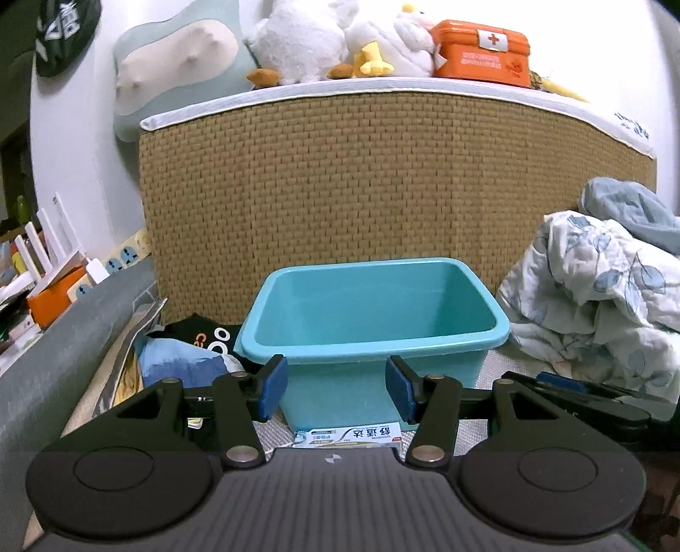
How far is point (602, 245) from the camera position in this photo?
28.1 centimetres

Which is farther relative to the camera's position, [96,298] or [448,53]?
[448,53]

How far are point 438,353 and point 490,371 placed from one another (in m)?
0.227

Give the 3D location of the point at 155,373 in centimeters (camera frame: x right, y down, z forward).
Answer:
(-23.5, 11.6, 35.5)

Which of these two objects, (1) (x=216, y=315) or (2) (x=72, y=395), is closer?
(2) (x=72, y=395)

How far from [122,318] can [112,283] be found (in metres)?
0.085

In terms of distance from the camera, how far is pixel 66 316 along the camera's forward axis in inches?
13.01

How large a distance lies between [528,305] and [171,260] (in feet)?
1.942

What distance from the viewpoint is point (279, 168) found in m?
0.470

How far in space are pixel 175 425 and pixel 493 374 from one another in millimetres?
455

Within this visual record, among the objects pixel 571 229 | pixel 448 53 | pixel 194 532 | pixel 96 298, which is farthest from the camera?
pixel 448 53

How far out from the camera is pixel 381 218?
1.624 feet

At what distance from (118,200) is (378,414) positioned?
2.094ft

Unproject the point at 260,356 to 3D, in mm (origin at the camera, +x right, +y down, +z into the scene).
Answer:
(-66, 63, 269)

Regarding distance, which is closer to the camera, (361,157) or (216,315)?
(361,157)

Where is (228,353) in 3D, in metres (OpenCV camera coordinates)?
(-0.159, 0.102, 0.446)

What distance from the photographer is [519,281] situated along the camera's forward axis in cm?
41.0

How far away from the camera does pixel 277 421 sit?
0.386 m

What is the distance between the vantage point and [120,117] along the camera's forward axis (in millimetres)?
461

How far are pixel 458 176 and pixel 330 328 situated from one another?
319 millimetres

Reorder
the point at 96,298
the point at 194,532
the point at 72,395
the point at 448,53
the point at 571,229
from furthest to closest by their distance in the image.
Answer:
the point at 448,53, the point at 96,298, the point at 571,229, the point at 72,395, the point at 194,532

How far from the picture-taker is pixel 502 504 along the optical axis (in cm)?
4.1

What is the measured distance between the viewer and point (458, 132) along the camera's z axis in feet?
1.475
